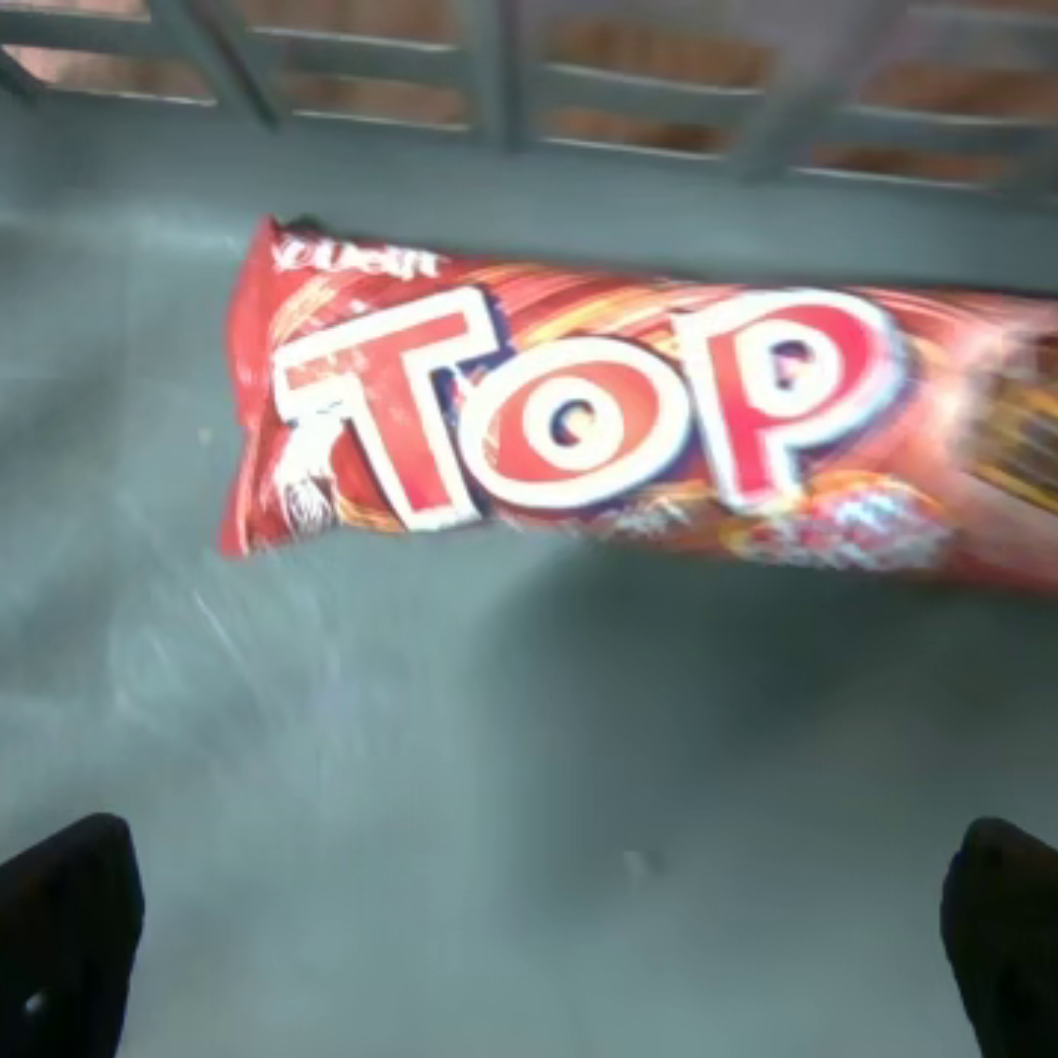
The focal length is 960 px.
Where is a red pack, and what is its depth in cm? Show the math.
Pixel: (1050, 444)
Edges: (794, 561), (816, 287)
Size in pixels = √((816 − 794)² + (561 − 287)²) = 275 px
Actual size ≈ 4.1 cm
Depth = focal length × actual size / size in pixels = 960 × 4.1 / 275 = 14.3 cm
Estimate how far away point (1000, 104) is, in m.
0.146
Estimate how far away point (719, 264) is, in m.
0.157
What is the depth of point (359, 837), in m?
0.169
